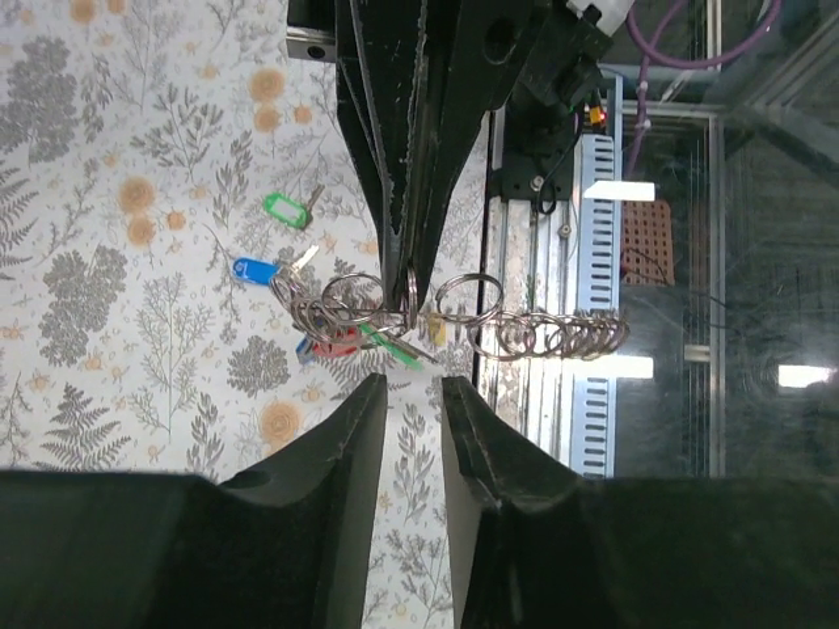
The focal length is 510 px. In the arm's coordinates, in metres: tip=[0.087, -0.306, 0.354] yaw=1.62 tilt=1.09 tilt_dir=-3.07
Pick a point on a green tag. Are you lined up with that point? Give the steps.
Green tag: at (286, 210)
Where the gripper would land, going straight down: (427, 419)
Error right in the image ≈ -0.145 m
Error up in the image ≈ 0.208 m
Image right, in the arm's axes = (cos(yaw), sin(yaw)) = (cos(1.62), sin(1.62)) = (-0.049, 0.999)
Image up, in the arm's axes = (-sin(yaw), cos(yaw)) = (-0.999, -0.049)
Move = error right × image right + error up × image up = -0.145 × (-0.049, 0.999) + 0.208 × (-0.999, -0.049) = (-0.201, -0.155) m
New position = tip + move = (0.087, -0.306) + (-0.201, -0.155) = (-0.114, -0.461) m
Length of the move = √((-0.201)² + (-0.155)²) = 0.254 m
Lined up (within 0.02 m)? 0.254 ≥ 0.02, so no
